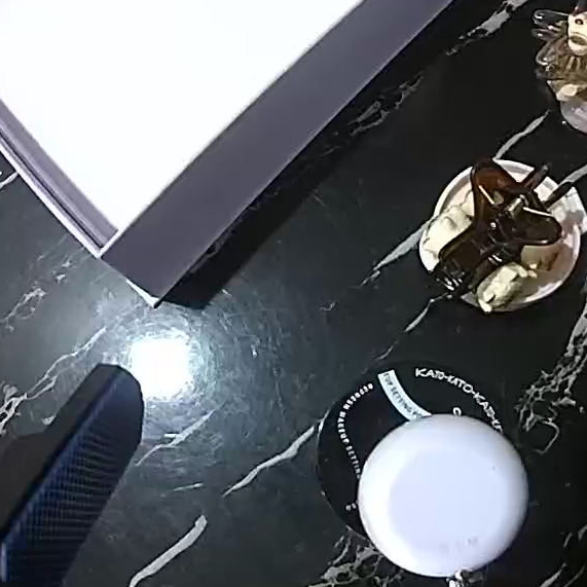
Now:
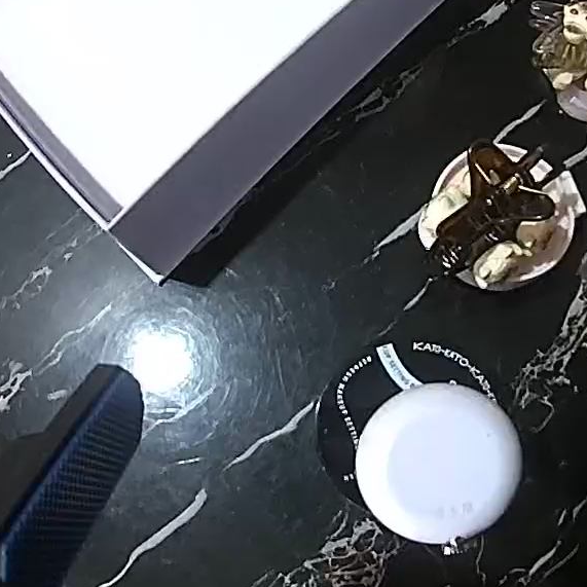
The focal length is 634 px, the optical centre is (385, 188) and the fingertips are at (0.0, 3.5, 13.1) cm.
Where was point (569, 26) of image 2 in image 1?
[573, 36]
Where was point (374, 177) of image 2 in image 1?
[373, 193]
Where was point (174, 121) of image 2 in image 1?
[167, 137]
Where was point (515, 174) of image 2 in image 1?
[520, 195]
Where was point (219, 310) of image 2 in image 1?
[215, 333]
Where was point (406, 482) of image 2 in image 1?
[410, 517]
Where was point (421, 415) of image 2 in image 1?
[425, 449]
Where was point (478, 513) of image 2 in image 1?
[483, 547]
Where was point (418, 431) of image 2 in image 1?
[422, 465]
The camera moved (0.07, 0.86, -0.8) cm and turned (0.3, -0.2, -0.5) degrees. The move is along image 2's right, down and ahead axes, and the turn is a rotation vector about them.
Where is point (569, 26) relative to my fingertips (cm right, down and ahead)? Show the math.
In image 1: (573, 36)
Lens distortion: too large to triangulate
Depth: about 25.1 cm
Right of the camera: about 7.6 cm
Down from the camera: about -6.8 cm
From the fingertips = (right, down, depth) - fingertips = (7.6, -6.8, 25.1) - (0.0, 3.5, 13.1) = (7.6, -10.3, 12.0) cm
Is that point where the fingertips would close? no
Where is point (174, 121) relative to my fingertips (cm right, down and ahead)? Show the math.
In image 1: (167, 137)
Lens distortion: small
Without the rotation = (167, 137) rotated by (-0.3, 0.2, 0.5) degrees = (170, 139)
Parallax in y = 139 - 121 = 18 px
Pixels from centre = 139 - 188 = -49 px
Depth = (focal length * move down - pixels from centre * move ahead) / parallax = (634 * 0.86 - (-49) * (-0.8)) / 18 = (545.24 - 39.2) / 18 = 506.04 / 18 = 28.1 cm
Right of the camera: about -9.8 cm
Down from the camera: about -3.1 cm
From the fingertips = (right, down, depth) - fingertips = (-9.8, -3.1, 28.1) - (0.0, 3.5, 13.1) = (-9.8, -6.6, 15.0) cm
Is that point where the fingertips would close? no
